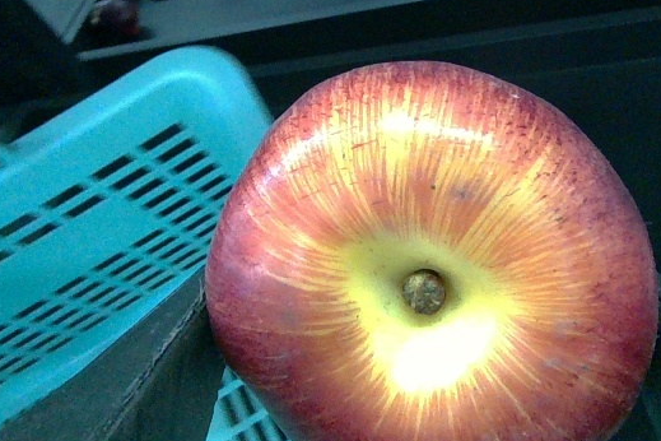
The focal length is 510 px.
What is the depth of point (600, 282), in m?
0.069
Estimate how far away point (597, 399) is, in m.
0.070
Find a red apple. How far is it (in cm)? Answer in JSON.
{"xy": [428, 270], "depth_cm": 7.6}
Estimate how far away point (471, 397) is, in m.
0.071
